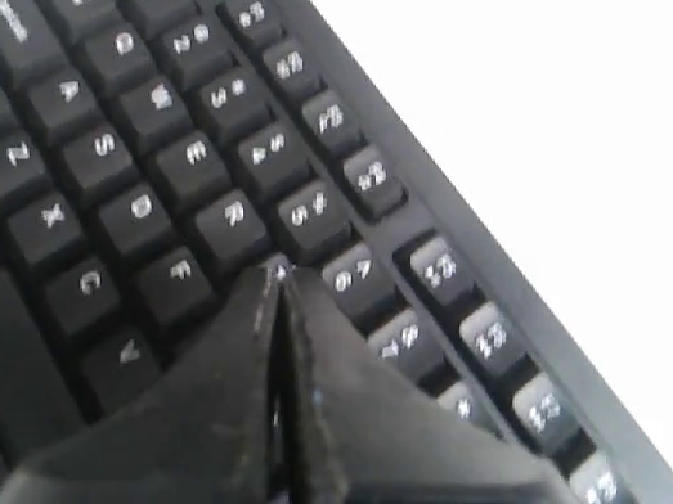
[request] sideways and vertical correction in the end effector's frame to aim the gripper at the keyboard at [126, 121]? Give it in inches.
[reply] Left by 1.5in / up by 1.1in.
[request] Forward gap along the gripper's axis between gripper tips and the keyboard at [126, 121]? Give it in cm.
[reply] 5.9cm.
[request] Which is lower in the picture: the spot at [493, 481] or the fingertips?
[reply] The spot at [493, 481].
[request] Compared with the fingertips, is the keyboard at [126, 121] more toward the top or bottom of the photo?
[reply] Top.
